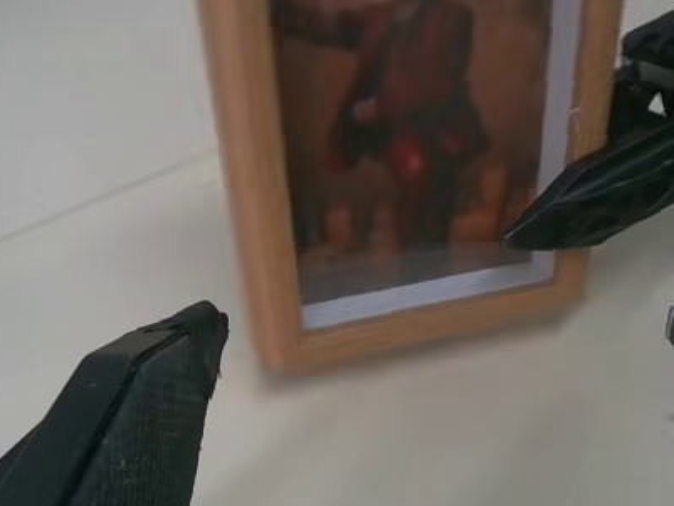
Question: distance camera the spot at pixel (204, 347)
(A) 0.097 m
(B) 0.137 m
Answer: A

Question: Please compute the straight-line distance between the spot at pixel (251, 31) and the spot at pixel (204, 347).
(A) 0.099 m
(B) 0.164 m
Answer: A

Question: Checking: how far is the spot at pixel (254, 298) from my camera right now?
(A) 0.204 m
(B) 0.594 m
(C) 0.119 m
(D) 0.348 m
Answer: A

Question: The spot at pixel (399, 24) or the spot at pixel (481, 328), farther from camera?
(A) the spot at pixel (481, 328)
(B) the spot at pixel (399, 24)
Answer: A

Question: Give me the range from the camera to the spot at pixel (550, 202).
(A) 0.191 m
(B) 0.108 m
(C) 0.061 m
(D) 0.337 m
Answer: A

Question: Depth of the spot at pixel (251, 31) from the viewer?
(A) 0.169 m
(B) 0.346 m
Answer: A

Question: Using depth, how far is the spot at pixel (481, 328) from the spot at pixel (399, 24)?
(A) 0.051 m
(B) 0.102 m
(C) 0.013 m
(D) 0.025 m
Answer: B

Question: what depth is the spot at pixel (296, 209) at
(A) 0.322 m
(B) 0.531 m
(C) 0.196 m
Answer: C

